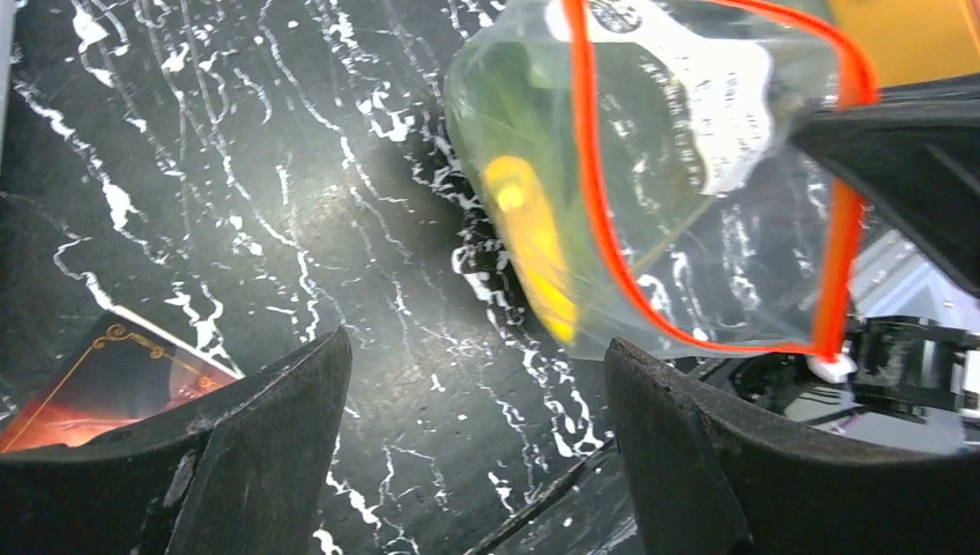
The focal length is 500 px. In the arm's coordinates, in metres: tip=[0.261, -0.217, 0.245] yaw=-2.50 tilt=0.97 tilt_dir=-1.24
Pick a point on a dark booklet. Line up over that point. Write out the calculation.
Dark booklet: at (134, 372)
Where the gripper would land: (351, 317)
Error right in the picture ≈ -0.132 m
Error up in the picture ≈ -0.031 m
Picture right, in the arm's axes = (cos(yaw), sin(yaw)) = (cos(-2.50), sin(-2.50)) = (-0.801, -0.598)
Picture up, in the arm's axes = (-sin(yaw), cos(yaw)) = (0.598, -0.801)
Move = error right · picture right + error up · picture up = -0.132 · (-0.801, -0.598) + (-0.031) · (0.598, -0.801) = (0.087, 0.104) m
New position = tip + move = (0.261, -0.217) + (0.087, 0.104) = (0.348, -0.113) m
Distance to move = √(0.087² + 0.104²) = 0.136 m
Lined up already (within 0.02 m)? 0.136 ≥ 0.02, so no
